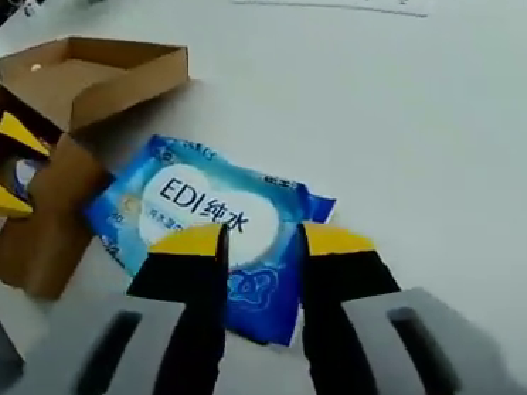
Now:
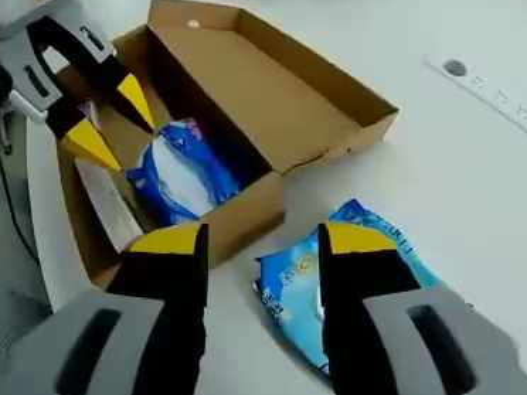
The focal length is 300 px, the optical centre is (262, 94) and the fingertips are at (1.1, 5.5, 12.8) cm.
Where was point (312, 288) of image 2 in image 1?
[136, 222]
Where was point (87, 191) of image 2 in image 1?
out of view
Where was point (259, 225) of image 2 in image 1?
[92, 190]
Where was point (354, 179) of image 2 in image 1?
[169, 122]
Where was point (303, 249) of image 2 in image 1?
[118, 192]
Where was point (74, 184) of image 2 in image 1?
out of view
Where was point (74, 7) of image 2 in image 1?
out of view
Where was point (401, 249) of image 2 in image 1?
[206, 159]
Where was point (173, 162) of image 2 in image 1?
[32, 173]
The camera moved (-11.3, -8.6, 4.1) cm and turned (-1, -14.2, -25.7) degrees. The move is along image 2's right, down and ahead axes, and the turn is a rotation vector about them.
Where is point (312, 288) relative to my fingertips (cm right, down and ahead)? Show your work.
In image 1: (136, 222)
Lens distortion: too large to triangulate
Depth ~ 18.1 cm
Right of the camera ~ 3.6 cm
Down from the camera ~ 14.1 cm
From the fingertips = (right, down, depth) - fingertips = (3.6, 14.1, 18.1) - (1.1, 5.5, 12.8) = (2.5, 8.6, 5.3) cm
Between the fingers? no
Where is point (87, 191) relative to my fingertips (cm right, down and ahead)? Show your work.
In image 1: out of view, so can't triangulate
Depth ~ 22.4 cm
Right of the camera ~ -15.6 cm
Down from the camera ~ 8.8 cm
From the fingertips = (right, down, depth) - fingertips = (-15.6, 8.8, 22.4) - (1.1, 5.5, 12.8) = (-16.7, 3.3, 9.6) cm
Between the fingers? no
